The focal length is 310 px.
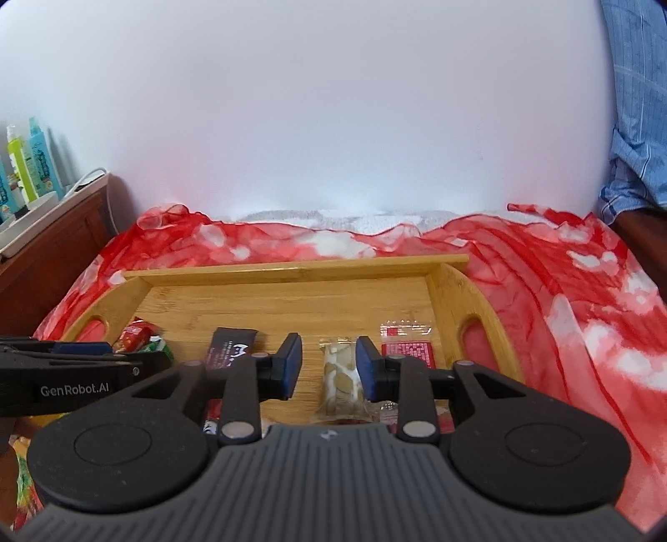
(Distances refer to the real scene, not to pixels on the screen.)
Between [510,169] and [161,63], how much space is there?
62.8 centimetres

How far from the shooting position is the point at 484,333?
19.6 cm

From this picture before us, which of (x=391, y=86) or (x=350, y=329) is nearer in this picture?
(x=350, y=329)

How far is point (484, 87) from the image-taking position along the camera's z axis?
1.233 feet

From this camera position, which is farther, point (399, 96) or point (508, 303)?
point (399, 96)

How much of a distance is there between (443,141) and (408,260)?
0.868ft

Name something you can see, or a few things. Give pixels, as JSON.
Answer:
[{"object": "clear-wrapped beige nougat bar", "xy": [342, 380]}]

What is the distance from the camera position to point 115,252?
46.1cm

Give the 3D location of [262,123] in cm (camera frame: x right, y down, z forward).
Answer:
(-11.0, -23.0, 46.0)

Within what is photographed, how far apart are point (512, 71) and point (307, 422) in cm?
52.5

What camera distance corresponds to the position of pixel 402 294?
270 millimetres

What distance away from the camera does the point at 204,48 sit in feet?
1.272

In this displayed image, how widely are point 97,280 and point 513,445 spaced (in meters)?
0.527

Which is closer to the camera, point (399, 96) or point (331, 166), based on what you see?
point (399, 96)

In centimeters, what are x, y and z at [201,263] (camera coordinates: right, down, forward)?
(-16.3, -0.3, 37.3)

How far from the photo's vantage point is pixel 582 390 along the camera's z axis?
0.156 m

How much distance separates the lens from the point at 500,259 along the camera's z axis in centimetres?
30.9

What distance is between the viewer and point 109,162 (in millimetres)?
519
